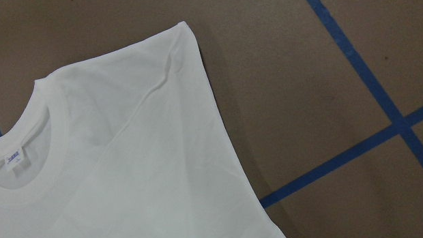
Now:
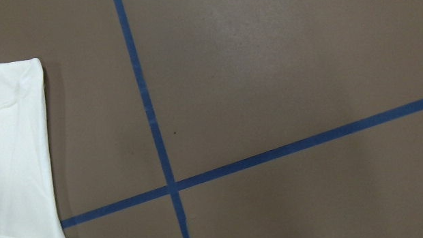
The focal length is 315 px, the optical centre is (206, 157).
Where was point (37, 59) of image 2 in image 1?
[184, 22]
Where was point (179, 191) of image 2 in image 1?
[412, 127]
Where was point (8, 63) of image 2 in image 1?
[145, 40]
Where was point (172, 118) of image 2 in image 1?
[377, 42]
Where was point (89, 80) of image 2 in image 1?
[251, 30]
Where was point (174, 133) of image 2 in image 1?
[386, 58]
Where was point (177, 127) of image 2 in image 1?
[387, 51]
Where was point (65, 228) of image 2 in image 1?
[266, 209]
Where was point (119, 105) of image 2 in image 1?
[299, 47]
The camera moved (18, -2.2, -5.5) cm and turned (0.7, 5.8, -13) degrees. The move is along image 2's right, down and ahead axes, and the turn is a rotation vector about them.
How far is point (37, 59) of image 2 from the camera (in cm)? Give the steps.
Same point in image 1: (184, 22)
Lens distortion: small
Corrected for the turn = (184, 22) rotated by (-0.7, -5.8, 13) degrees = (183, 20)
Parallax in x = 183 - 37 = 146 px
Pixels from centre = 183 - 206 = -23 px
Depth = (focal length * move right - pixels from centre * move ahead) / parallax = (315 * 18 - (-23) * (-5.5)) / 146 = (5670 - 126.5) / 146 = 5543.5 / 146 = 38.0 cm
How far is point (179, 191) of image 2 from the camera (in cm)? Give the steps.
Same point in image 1: (412, 127)
Lens distortion: small
Corrected for the turn = (412, 127) rotated by (-0.7, -5.8, 13) degrees = (370, 173)
Parallax in x = 370 - 179 = 191 px
Pixels from centre = 370 - 206 = 164 px
Depth = (focal length * move right - pixels from centre * move ahead) / parallax = (315 * 18 - 164 * (-5.5)) / 191 = (5670 - (-902)) / 191 = 6572 / 191 = 34.4 cm
